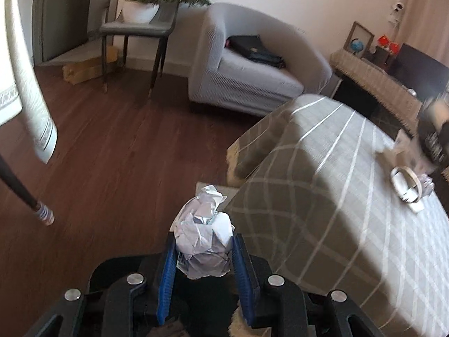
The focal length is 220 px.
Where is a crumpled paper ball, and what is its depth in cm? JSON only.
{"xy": [204, 236], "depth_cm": 10.4}
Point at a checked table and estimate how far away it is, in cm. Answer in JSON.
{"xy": [346, 215], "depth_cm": 14.3}
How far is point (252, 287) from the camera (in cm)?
7.6
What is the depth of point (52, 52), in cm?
142.0
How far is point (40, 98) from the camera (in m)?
0.297
